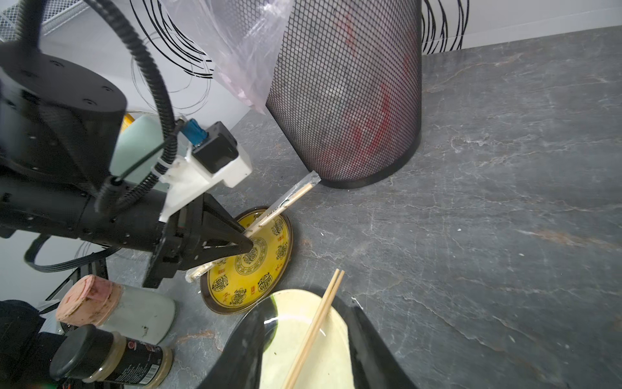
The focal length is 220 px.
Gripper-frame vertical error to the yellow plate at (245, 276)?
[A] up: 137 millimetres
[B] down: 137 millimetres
B
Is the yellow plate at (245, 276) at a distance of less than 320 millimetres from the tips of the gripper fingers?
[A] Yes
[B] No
A
